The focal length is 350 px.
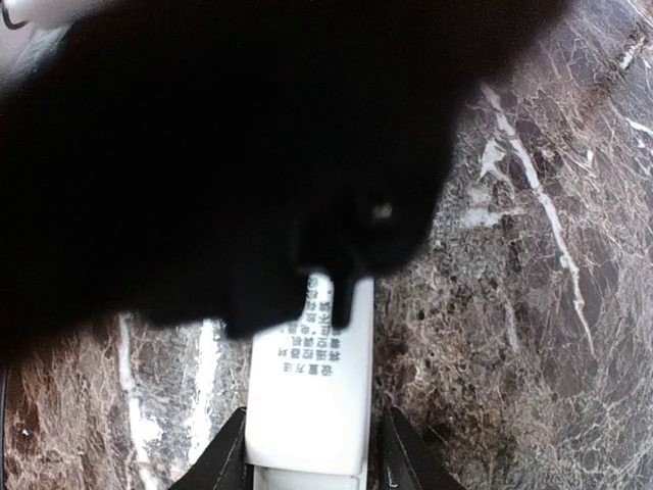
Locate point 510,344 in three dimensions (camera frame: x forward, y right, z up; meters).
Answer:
(0.103, 0.066, -0.033)

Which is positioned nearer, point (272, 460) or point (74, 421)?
point (272, 460)

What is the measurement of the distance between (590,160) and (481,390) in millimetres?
115

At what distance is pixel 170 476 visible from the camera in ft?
0.31

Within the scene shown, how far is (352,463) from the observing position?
0.07 meters

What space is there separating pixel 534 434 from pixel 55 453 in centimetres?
18.2

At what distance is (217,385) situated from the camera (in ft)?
0.35

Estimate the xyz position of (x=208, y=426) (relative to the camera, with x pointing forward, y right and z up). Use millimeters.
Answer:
(101, -36, -59)

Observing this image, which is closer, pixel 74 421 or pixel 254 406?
pixel 254 406

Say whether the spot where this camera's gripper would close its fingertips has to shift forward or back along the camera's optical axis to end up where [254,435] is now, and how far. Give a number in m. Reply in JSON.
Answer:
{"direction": "back", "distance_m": 0.021}

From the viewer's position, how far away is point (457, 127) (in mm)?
132

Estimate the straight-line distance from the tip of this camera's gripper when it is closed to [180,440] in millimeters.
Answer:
49

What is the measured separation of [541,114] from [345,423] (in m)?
0.15

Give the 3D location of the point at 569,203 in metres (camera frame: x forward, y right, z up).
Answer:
(0.118, 0.104, 0.017)

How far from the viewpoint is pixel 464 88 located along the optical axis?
14.0 centimetres

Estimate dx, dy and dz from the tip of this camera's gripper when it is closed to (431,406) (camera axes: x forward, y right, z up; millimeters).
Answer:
(6, 36, 1)

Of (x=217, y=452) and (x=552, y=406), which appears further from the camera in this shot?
(x=552, y=406)

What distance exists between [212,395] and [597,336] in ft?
0.46

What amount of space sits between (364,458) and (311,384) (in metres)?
0.02

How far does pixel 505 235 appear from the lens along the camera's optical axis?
0.380ft

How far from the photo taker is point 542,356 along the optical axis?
0.10 meters

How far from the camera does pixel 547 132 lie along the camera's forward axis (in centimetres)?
13.0

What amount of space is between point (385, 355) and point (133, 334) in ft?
0.29

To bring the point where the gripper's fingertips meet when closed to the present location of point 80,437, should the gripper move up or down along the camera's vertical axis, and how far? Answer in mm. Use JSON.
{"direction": "down", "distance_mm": 22}

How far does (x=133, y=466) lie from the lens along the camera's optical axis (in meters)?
0.10
